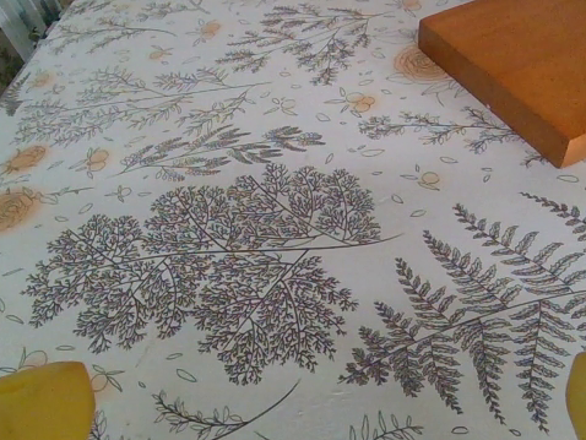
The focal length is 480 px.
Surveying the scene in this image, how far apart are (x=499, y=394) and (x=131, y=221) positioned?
0.562 ft

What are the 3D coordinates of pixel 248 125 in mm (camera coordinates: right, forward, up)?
(-24, 259, 51)

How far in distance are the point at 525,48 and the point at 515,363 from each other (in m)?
0.162

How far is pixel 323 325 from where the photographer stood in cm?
17.8

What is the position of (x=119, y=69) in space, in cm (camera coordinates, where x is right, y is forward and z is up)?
(-11.5, 31.9, 10.0)

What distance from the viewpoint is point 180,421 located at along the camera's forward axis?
16.6cm

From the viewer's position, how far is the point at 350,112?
0.829ft

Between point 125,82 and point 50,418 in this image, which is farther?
point 125,82

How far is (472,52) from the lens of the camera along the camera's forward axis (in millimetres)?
239

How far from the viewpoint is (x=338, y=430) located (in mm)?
154

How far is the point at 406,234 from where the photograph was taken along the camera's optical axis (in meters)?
0.197

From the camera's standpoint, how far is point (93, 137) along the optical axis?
276mm

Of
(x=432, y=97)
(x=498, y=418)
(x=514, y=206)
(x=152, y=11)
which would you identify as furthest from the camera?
(x=152, y=11)

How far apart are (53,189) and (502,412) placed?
9.08 inches

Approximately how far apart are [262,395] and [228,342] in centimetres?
2.5

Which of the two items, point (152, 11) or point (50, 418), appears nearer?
point (50, 418)

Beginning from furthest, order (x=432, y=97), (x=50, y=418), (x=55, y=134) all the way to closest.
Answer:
1. (x=55, y=134)
2. (x=432, y=97)
3. (x=50, y=418)

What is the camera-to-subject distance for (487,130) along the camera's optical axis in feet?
0.744

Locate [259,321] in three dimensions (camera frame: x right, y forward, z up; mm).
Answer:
(-13, 184, -39)

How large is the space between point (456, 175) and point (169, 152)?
5.77 inches

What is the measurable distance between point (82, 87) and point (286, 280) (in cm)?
20.9

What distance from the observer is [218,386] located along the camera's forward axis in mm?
171

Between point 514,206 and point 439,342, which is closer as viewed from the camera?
point 439,342
